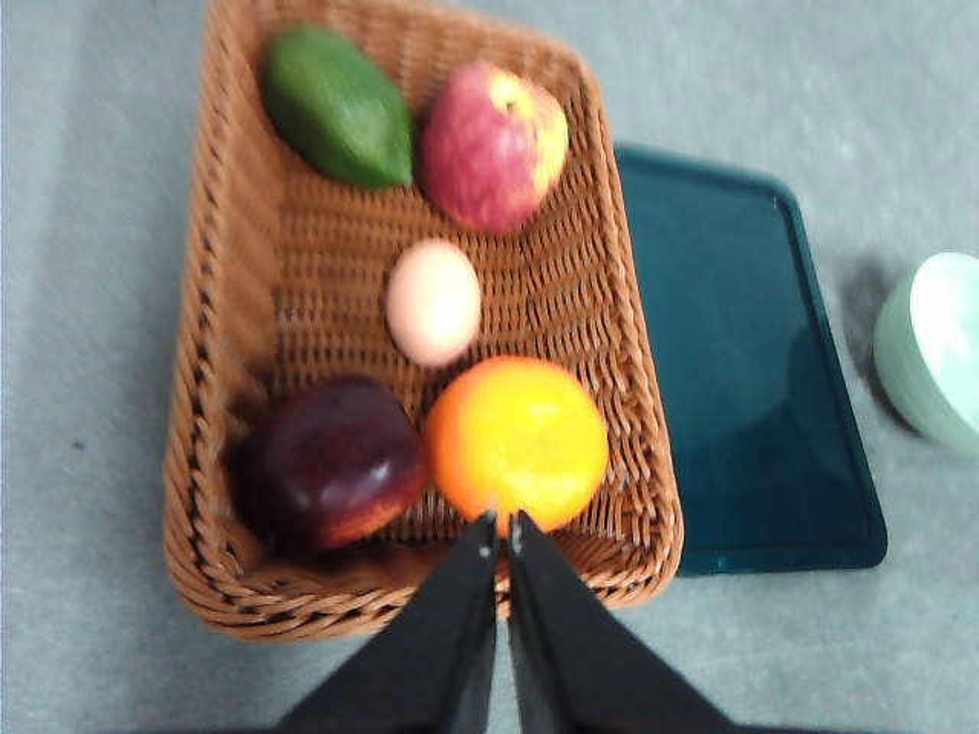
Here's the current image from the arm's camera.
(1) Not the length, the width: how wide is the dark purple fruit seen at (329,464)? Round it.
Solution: ~7 cm
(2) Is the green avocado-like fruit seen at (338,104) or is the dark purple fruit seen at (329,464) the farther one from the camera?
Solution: The green avocado-like fruit
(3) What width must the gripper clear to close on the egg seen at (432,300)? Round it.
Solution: ~4 cm
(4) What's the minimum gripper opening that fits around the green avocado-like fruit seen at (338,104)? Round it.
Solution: ~6 cm
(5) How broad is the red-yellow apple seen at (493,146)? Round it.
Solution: ~7 cm
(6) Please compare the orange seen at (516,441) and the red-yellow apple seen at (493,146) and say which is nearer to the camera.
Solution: The orange
